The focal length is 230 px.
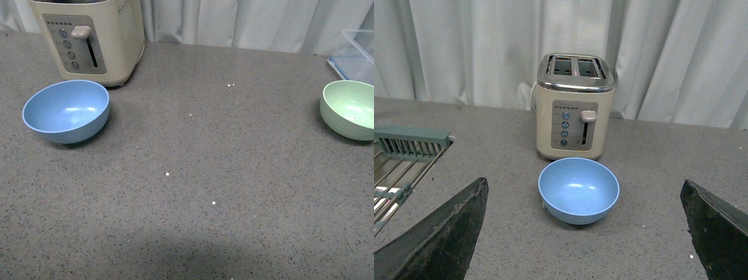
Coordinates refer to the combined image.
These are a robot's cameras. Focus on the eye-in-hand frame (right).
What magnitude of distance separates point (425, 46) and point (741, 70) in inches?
33.61

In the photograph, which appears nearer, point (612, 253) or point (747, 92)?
point (612, 253)

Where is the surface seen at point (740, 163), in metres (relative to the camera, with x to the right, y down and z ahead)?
(0.439, 0.048, 0.565)

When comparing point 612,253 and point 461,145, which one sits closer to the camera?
point 612,253

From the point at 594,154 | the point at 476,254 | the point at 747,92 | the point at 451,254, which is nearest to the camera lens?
the point at 451,254

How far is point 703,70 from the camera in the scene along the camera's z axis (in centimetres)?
61.4

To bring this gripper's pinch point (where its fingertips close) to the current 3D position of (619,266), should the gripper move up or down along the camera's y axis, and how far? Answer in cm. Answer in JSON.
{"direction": "down", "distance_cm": 15.7}

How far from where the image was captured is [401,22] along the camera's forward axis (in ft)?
2.108

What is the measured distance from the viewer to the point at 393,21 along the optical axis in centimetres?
63.2

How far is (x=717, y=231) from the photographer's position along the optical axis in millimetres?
78

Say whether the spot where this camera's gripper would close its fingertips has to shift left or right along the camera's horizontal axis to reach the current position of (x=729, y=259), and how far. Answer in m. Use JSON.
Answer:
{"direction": "right", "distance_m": 0.043}

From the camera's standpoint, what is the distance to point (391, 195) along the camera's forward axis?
0.451 metres

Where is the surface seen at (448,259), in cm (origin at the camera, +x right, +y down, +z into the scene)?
(-3.5, 3.6, 7.1)

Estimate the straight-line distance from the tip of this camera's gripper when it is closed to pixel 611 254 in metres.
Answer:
0.290

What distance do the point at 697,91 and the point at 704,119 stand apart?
99 millimetres

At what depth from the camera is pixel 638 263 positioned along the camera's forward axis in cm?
33.4

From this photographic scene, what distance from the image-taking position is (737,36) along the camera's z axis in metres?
0.563

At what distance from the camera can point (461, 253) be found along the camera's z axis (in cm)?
7.9

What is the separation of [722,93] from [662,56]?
0.216 meters

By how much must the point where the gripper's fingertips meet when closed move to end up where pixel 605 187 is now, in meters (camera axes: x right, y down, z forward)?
(0.071, 0.062, 0.319)

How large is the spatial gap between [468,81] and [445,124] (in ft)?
0.526

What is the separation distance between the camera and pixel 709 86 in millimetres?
635

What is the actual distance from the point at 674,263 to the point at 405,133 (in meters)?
0.642

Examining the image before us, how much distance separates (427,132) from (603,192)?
465mm

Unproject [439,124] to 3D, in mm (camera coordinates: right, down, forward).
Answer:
(-337, -53, 643)

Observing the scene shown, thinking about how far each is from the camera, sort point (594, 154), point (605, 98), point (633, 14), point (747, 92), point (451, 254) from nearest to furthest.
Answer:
point (451, 254) < point (605, 98) < point (594, 154) < point (633, 14) < point (747, 92)

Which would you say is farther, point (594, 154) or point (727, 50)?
point (727, 50)
